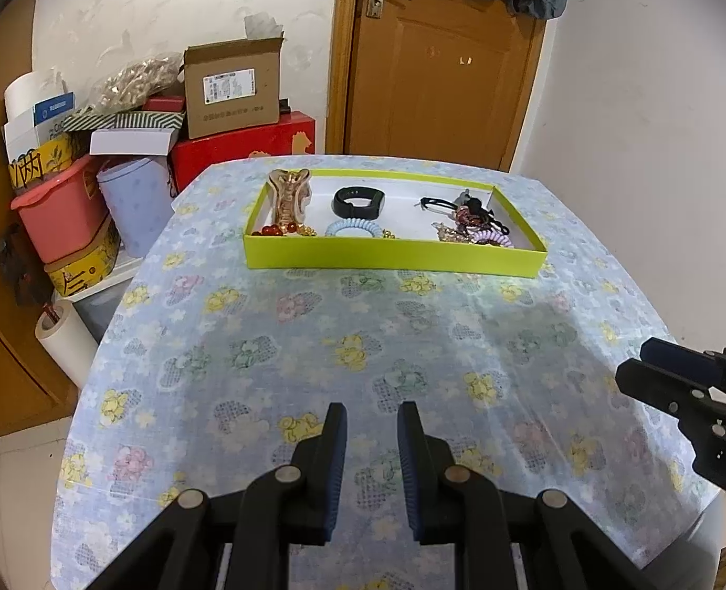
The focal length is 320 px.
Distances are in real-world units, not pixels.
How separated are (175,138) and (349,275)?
686 mm

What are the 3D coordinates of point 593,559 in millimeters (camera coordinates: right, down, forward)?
(50, 55, 38)

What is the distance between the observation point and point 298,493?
69 millimetres

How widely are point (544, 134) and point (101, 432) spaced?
170.9cm

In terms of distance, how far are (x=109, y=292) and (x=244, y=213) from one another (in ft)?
2.099

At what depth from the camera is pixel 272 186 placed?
1.003 ft

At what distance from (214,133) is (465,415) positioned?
2.772ft

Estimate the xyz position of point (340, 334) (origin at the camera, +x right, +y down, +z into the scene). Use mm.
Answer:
(-15, 27, 222)

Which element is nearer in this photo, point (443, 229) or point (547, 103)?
point (443, 229)

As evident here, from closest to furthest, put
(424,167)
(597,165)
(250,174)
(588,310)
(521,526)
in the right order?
(521,526) → (588,310) → (250,174) → (424,167) → (597,165)

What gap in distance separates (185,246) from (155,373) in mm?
155

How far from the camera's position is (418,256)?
10.69 inches

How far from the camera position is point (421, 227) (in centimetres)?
33.4

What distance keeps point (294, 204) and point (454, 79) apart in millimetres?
1070

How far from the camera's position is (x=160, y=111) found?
55.4cm

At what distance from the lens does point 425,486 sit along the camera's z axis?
0.070 metres

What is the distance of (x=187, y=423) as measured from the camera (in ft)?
0.531

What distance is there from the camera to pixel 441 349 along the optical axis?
219mm

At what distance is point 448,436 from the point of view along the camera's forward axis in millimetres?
171

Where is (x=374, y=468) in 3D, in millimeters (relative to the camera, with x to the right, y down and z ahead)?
(6, 92, 154)

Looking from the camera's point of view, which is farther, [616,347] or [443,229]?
[443,229]

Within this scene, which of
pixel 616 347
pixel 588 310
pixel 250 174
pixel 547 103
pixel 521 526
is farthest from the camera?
pixel 547 103

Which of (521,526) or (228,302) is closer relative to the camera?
(521,526)
